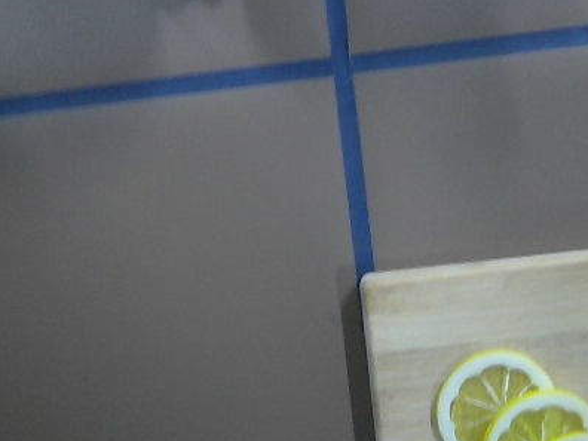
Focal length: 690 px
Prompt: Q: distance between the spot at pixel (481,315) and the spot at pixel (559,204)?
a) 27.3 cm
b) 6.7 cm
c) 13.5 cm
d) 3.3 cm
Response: b)

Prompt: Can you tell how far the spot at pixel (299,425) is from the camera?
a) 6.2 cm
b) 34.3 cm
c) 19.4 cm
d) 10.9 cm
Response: b)

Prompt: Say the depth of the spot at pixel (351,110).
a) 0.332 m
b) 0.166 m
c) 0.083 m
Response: a)

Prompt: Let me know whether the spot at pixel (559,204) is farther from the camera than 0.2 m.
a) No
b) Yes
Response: b)

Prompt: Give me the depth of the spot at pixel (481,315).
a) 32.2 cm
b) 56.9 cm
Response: a)

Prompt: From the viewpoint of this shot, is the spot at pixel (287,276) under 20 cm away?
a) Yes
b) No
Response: b)

